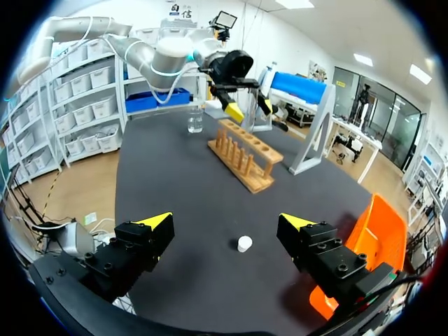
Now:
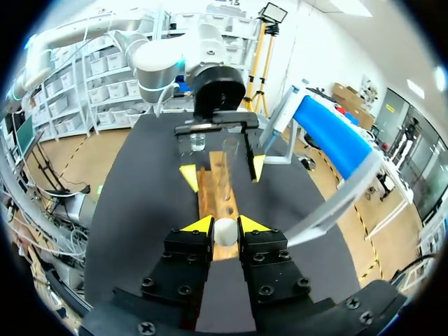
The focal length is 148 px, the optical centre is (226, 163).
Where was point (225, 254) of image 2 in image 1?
[265, 182]
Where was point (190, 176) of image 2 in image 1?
[236, 108]
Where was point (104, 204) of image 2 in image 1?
[125, 188]
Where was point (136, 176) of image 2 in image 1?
[151, 158]
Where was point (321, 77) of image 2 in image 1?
hidden
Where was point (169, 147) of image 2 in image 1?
[171, 134]
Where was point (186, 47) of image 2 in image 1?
[196, 43]
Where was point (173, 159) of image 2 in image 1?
[180, 140]
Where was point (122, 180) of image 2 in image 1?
[138, 164]
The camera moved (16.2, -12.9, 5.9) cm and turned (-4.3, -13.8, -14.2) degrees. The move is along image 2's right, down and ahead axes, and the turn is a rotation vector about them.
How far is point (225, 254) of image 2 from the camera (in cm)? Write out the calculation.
Same point in image 1: (265, 182)
Lens distortion: too large to triangulate
Depth by eye ~ 25.4 cm
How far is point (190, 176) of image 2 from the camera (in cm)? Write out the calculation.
Same point in image 1: (236, 108)
Lens distortion: small
Without the rotation = (236, 108) rotated by (4.3, 13.8, 14.2) degrees = (290, 101)
Shift in x = 290 - 190 = 100 px
Pixels from centre = 290 - 226 = 64 px
Depth = (focal length * move right - pixels from centre * move ahead) / shift = (148 * 16.2 - 64 * 5.9) / 100 = (2397.6 - 377.6) / 100 = 2020 / 100 = 20.2 cm
